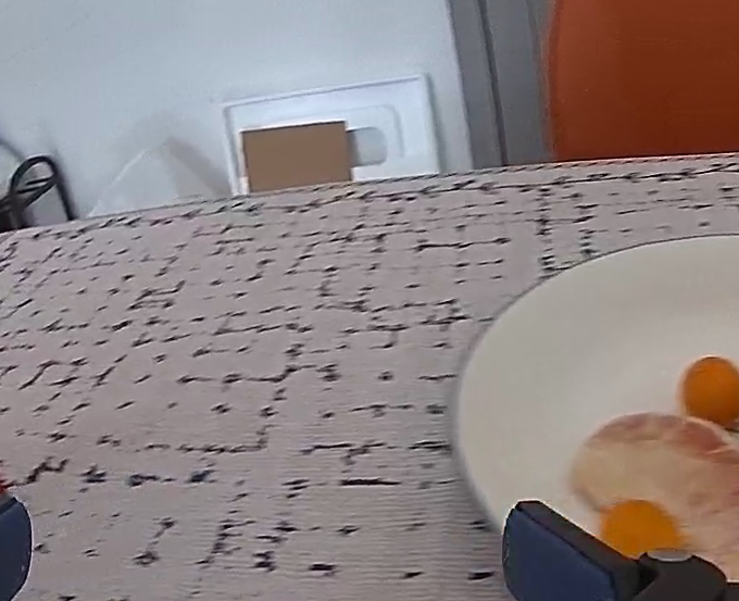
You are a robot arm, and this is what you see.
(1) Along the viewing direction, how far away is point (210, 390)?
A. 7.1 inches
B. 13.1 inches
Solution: B. 13.1 inches
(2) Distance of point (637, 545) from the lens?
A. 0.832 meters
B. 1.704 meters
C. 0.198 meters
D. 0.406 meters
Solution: C. 0.198 meters
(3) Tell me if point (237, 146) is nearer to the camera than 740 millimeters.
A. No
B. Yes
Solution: A. No
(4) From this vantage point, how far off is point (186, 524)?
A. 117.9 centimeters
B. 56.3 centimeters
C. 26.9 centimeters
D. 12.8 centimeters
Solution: C. 26.9 centimeters
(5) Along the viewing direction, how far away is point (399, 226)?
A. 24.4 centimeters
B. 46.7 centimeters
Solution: B. 46.7 centimeters
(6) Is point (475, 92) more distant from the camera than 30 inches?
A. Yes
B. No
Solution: A. Yes
